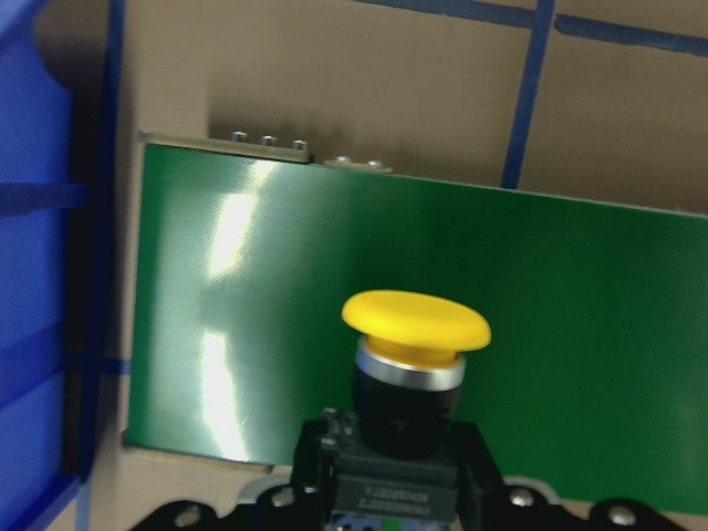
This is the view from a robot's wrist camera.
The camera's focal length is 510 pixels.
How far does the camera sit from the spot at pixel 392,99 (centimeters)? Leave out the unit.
29.7

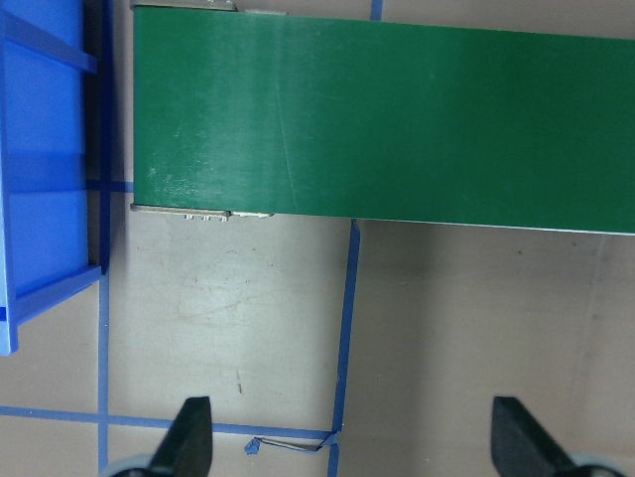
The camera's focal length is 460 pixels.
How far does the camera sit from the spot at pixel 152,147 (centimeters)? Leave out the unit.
36.2

